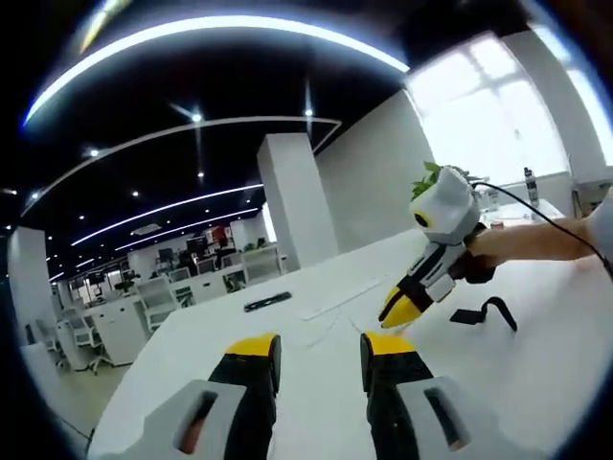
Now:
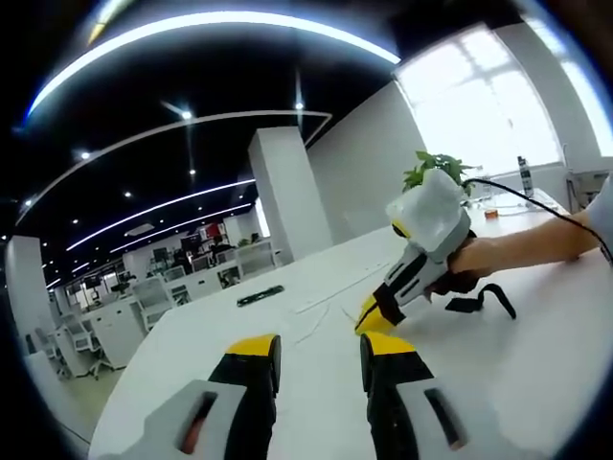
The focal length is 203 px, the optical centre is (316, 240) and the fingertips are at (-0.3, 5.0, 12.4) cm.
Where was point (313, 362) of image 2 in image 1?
[320, 368]
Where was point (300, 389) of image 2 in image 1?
[306, 393]
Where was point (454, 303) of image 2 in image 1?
[458, 315]
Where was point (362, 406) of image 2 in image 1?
[363, 408]
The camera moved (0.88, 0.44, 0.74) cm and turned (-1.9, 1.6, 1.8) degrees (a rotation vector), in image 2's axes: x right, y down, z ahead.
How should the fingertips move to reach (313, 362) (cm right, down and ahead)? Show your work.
In image 1: (320, 368)
Lens distortion: too large to triangulate
Depth by eye: about 22.6 cm
Right of the camera: about -0.3 cm
Down from the camera: about 15.7 cm
Offset = (right, down, depth) - fingertips = (-0.3, 15.7, 22.6) - (-0.3, 5.0, 12.4) = (0.0, 10.7, 10.2) cm
Between the fingers? no
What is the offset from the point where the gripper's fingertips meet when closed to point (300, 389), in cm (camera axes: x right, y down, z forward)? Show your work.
In image 1: (306, 393)
Lens distortion: too large to triangulate
Depth by eye: about 18.0 cm
Right of the camera: about -1.8 cm
Down from the camera: about 16.6 cm
Offset = (right, down, depth) - fingertips = (-1.8, 16.6, 18.0) - (-0.3, 5.0, 12.4) = (-1.5, 11.6, 5.6) cm
Between the fingers? no
